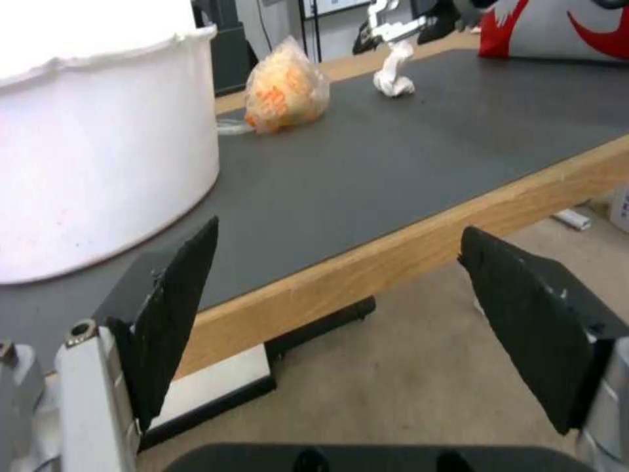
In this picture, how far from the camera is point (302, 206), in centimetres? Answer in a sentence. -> Point (302, 206) is at a depth of 22.3 centimetres.
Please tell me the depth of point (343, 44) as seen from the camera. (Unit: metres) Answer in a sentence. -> Relative to the camera, point (343, 44) sits at a depth of 3.315 metres.
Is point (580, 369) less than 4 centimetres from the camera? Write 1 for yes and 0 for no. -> 0
